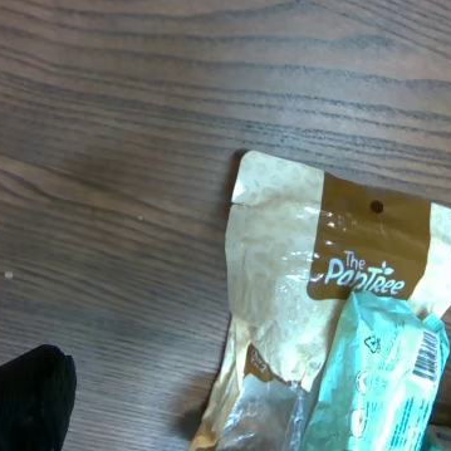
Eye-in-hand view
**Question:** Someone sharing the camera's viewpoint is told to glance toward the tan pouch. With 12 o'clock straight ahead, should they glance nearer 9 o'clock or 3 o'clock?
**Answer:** 3 o'clock

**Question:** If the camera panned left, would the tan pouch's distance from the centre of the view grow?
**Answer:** yes

